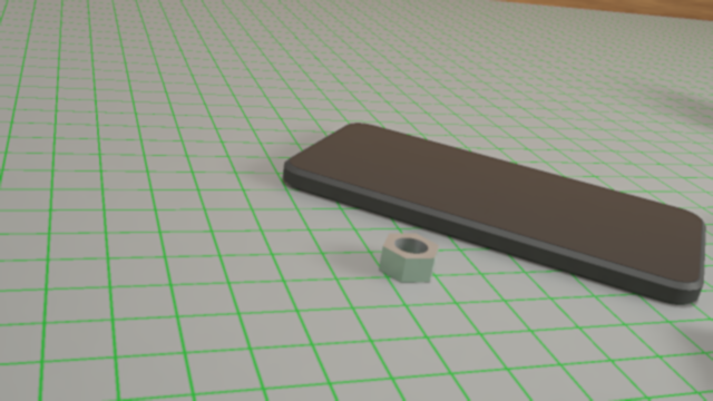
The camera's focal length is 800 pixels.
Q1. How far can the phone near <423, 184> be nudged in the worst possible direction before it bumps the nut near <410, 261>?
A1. 2.1 cm.

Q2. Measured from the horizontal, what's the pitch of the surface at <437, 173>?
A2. 0 degrees.

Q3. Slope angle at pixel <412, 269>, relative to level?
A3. 90 degrees.

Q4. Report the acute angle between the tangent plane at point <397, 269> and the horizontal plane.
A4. 90 degrees.

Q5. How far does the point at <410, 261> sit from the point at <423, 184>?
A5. 6.1 cm.

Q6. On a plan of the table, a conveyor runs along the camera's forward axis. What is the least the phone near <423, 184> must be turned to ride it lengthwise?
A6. 70 degrees.

